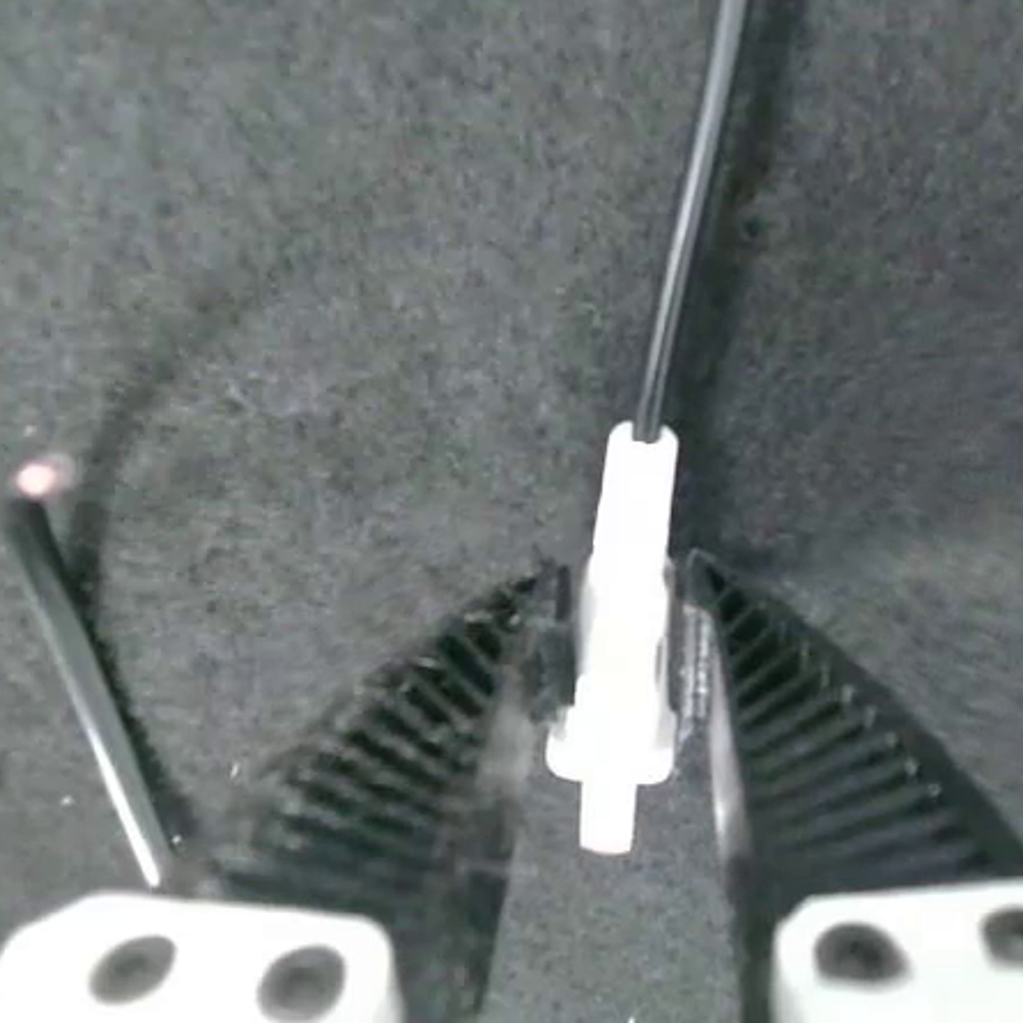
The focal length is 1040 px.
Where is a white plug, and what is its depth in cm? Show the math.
Location: (612, 745)
Edge pixels: (591, 848), (673, 438)
Size in the image = √((673 − 591)² + (848 − 438)²) = 418 px
Actual size ≈ 5.3 cm
Depth = focal length × actual size ÷ size in the image = 1040 × 5.3 ÷ 418 = 13.2 cm
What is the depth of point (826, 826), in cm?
8.9
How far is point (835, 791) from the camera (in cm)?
9.2
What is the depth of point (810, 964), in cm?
7.3
